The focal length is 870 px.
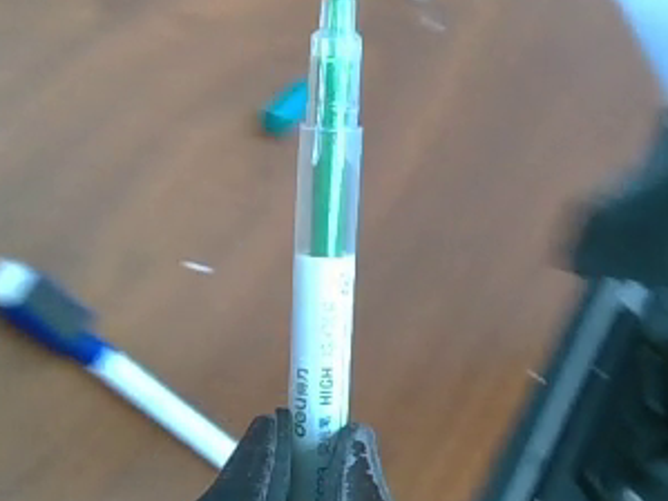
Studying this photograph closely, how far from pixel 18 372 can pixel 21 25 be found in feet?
0.362

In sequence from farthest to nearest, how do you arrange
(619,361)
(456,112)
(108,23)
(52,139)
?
(619,361) → (456,112) → (108,23) → (52,139)

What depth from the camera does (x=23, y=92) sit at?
0.276 meters

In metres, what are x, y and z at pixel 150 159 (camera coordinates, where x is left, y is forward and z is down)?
(0.063, 0.303, -0.031)

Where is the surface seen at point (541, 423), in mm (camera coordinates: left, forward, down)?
(-104, 429, 87)

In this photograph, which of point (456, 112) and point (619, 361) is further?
point (619, 361)

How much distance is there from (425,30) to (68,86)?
20.9 cm

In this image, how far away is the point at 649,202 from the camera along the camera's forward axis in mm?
164

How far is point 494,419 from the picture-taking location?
15.85 inches

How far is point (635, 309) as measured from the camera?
519 mm

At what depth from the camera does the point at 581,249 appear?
0.541 ft

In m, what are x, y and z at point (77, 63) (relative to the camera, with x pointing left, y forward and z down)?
(0.084, 0.292, -0.061)

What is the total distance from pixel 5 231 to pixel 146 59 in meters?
0.087

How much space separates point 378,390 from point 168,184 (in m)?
0.119

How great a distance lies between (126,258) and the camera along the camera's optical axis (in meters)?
0.287

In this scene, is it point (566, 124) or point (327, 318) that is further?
point (566, 124)

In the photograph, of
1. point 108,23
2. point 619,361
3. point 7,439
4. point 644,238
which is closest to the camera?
point 644,238

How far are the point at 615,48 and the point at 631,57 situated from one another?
2.2 centimetres

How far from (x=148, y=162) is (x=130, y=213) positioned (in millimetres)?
21

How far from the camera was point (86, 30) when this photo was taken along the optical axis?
298mm

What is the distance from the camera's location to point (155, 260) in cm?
29.5

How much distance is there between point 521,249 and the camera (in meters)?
0.455

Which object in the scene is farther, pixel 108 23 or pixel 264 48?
pixel 264 48
